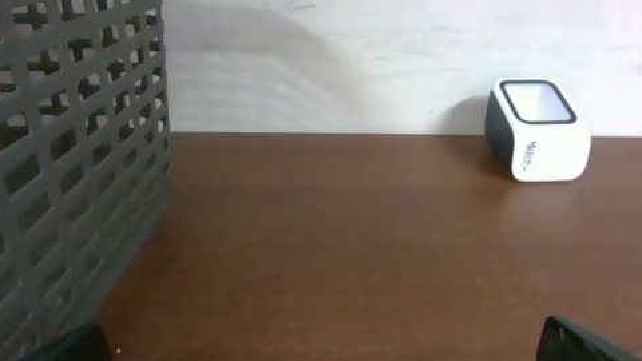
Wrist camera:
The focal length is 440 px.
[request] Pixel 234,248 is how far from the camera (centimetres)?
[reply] Around 39.5 cm.
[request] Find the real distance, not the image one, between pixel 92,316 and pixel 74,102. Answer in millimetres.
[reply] My estimate is 160 mm.
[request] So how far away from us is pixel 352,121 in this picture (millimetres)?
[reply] Approximately 623 mm.
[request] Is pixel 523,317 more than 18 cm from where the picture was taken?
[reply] Yes.
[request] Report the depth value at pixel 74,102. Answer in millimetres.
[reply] Close to 248 mm.
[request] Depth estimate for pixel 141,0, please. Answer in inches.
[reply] Looks like 12.6 in.
